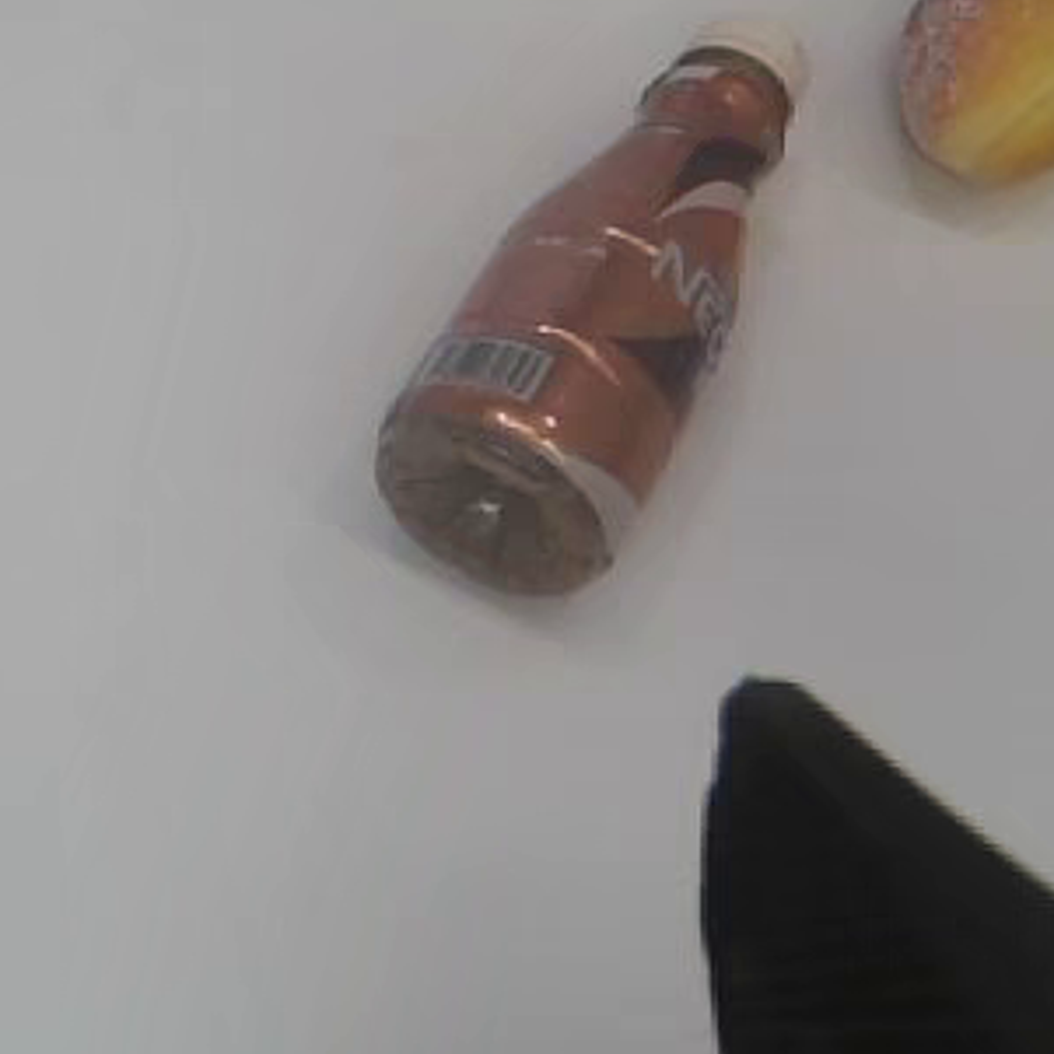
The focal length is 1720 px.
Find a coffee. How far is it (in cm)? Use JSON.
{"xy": [583, 348], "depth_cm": 36.2}
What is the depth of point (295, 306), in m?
0.442
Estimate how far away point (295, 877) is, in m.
0.353
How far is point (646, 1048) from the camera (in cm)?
33.4
